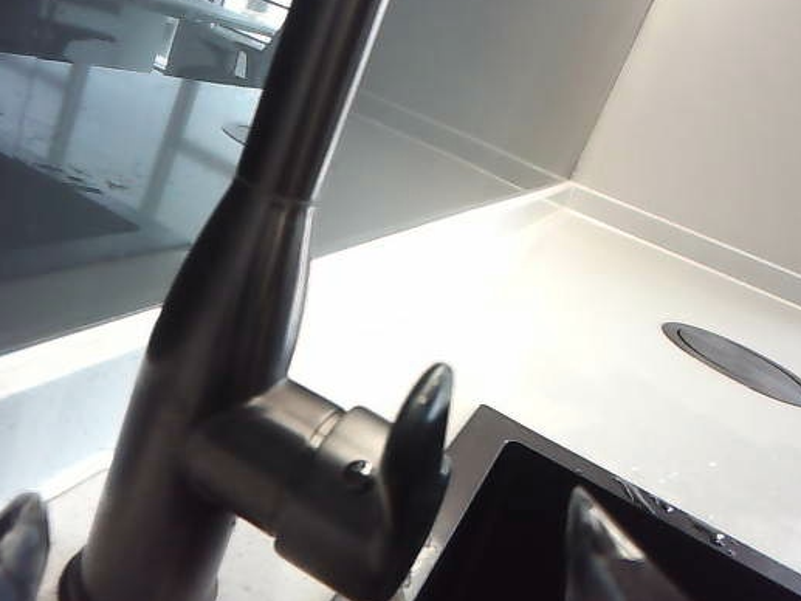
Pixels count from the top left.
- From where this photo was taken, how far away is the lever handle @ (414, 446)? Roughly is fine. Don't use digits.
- Twelve centimetres
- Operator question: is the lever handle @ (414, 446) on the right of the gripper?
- Yes
